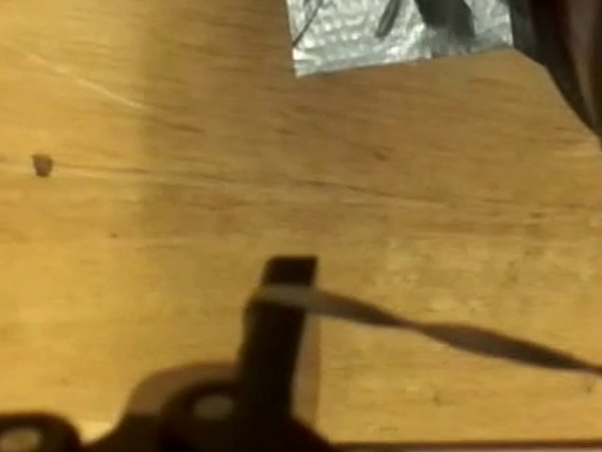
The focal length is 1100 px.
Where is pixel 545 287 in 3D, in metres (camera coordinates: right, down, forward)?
(0.062, 0.016, 0.275)

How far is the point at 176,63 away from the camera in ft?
0.81

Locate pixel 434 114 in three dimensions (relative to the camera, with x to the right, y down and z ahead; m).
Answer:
(0.031, -0.025, 0.250)

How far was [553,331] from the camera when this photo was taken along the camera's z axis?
283 millimetres

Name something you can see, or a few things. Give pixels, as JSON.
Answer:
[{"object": "thin pale rubber band", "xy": [491, 340]}]

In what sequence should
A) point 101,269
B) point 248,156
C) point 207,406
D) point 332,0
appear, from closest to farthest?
point 207,406 < point 332,0 < point 248,156 < point 101,269

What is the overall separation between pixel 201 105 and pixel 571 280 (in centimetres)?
10.2

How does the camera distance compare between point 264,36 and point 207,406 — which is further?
point 264,36

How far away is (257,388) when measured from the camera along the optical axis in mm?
125

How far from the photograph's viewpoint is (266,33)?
241 mm

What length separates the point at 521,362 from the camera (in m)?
0.29

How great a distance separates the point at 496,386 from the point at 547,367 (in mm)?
16

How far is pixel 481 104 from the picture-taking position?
247 mm

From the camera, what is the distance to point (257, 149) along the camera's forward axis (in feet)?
0.84

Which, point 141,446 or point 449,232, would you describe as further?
point 449,232

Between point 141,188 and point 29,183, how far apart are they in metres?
0.03

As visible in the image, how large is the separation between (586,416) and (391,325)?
0.212 ft

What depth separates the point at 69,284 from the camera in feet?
0.93
